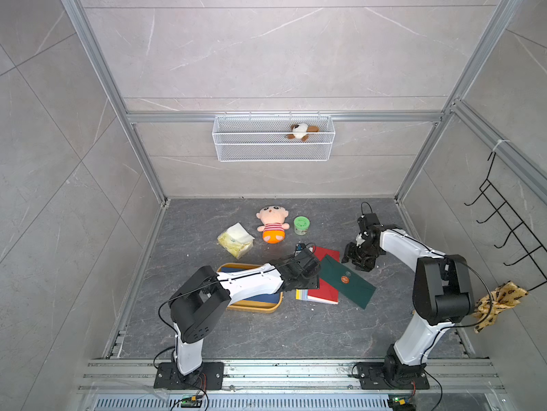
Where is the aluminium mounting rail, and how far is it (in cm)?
(478, 375), 76.1 cm
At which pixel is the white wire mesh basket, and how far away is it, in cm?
(291, 137), 89.9 cm
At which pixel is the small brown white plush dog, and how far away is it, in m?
(296, 127), 0.891 m
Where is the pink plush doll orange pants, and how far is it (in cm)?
(273, 216), 105.0 cm
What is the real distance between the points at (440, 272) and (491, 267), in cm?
40.6
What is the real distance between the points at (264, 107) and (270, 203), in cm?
44.8
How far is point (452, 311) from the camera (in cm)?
49.2
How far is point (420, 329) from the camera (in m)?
0.56
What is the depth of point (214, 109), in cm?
92.9
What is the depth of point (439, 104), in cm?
91.8
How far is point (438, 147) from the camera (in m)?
1.00
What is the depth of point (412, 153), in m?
1.08
